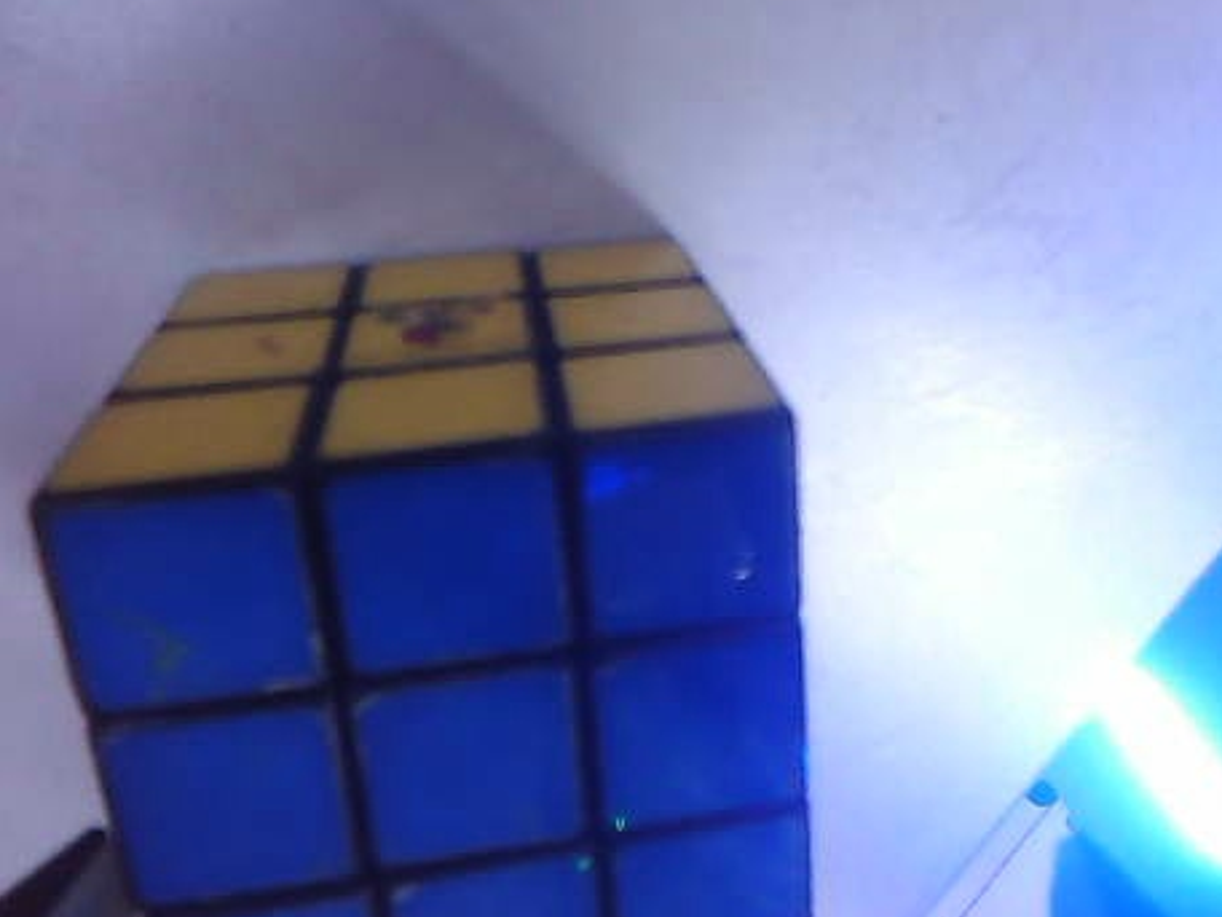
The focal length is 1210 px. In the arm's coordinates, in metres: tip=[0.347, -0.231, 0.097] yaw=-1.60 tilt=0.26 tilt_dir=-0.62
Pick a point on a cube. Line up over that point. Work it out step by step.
Cube: pixel (422, 545)
Where the gripper would land: (578, 769)
Gap right in the picture ≈ -0.013 m
Gap up in the picture ≈ 0.023 m
Picture right, in the arm's axes = (cos(yaw), sin(yaw)) = (cos(-1.60), sin(-1.60)) = (-0.029, -1.000)
Picture up, in the arm's axes = (-sin(yaw), cos(yaw)) = (1.000, -0.029)
Move = gap right * picture right + gap up * picture up = -0.013 * (-0.029, -1.000) + 0.023 * (1.000, -0.029) = (0.023, 0.012) m
Target = tip + move = (0.347, -0.231) + (0.023, 0.012) = (0.370, -0.219) m
Length of the move = sqrt(0.023^2 + 0.012^2) = 0.026 m
Lined up already (within 0.02 m)? 0.026 >= 0.02, so no
